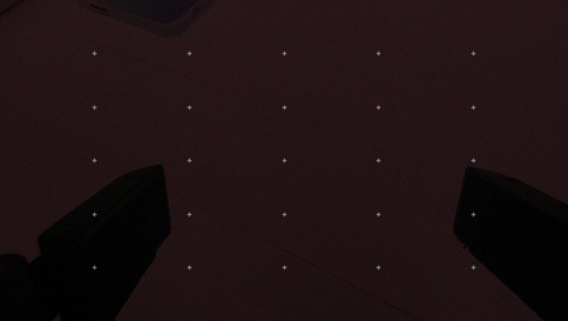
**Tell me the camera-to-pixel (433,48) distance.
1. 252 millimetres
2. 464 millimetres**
1.

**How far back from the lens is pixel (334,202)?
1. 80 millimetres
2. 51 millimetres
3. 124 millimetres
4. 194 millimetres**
4.

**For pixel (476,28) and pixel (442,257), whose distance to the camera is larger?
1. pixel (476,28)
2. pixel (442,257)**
1.

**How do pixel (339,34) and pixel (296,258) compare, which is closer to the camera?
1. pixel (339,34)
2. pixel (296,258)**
2.

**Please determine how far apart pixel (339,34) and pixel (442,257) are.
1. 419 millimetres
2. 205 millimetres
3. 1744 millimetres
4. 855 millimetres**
2.

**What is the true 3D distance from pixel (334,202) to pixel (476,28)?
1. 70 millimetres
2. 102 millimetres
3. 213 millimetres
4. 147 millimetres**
3.

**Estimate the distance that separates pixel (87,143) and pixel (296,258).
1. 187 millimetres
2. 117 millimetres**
1.

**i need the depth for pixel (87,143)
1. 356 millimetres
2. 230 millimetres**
2.

